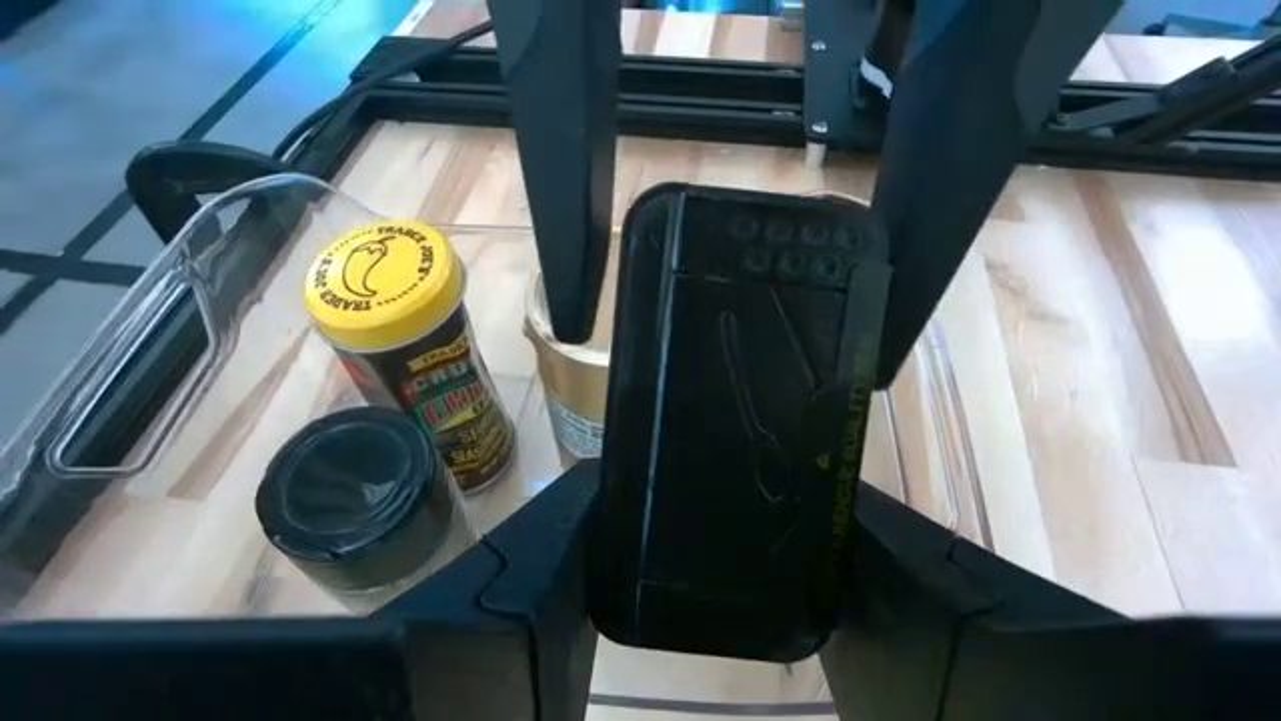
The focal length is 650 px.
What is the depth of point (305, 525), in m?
0.155
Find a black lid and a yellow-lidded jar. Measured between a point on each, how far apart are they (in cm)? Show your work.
Black lid: at (349, 481), depth ≈ 16.2 cm
Yellow-lidded jar: at (385, 277), depth ≈ 20.1 cm
Difference across the image ≈ 5.7 cm
Depth difference = 20.1 - 16.2 = 3.9 cm
Total distance = √(difference across the image² + depth difference²) = √(5.7² + 3.9²) = 6.9 cm
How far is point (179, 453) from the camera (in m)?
0.294
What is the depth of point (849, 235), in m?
0.075
